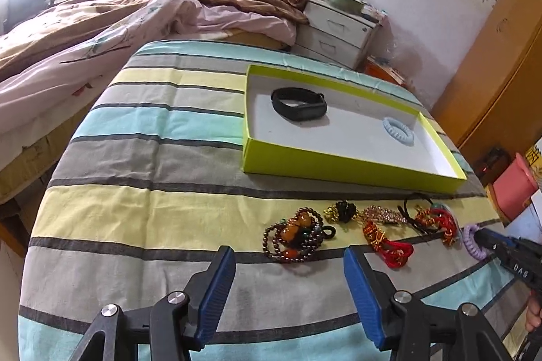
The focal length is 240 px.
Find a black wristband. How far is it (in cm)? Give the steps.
Position in the image: (314, 105)
Edge pixels: (272, 104), (326, 104)
Size in pixels = 326 − 272 = 54 px
Physical size ≈ 6.1 cm
Distance from the camera = focal length × physical size ÷ size in pixels = 240 × 6.1 ÷ 54 = 27.1 cm
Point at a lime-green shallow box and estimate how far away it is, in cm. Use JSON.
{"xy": [345, 146], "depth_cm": 25.4}
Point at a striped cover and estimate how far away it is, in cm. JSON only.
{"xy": [149, 188], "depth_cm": 15.0}
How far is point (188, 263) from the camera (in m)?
0.131
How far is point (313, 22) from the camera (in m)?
1.085
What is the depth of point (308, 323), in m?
0.131
